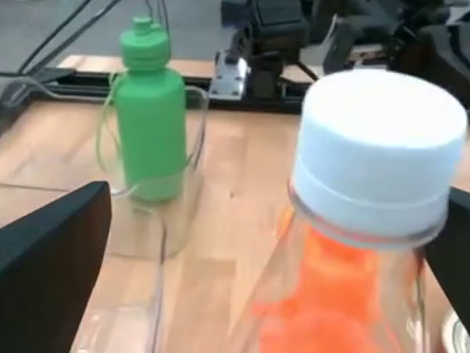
Operator: Grasp planning: width of the white cap at (382, 130)?
Robot: About 2.8 cm
Operator: What's the straight distance from the white cap at (382, 130) over to the green bottle at (151, 97)?
Robot: About 34.8 cm
Operator: Does the green bottle fit in 10 cm of space side to side?
Robot: Yes
Operator: The length of the green bottle is what?
Robot: About 19.4 cm
Operator: Tell me the distance between the camera and the green bottle.
Robot: About 40.9 cm
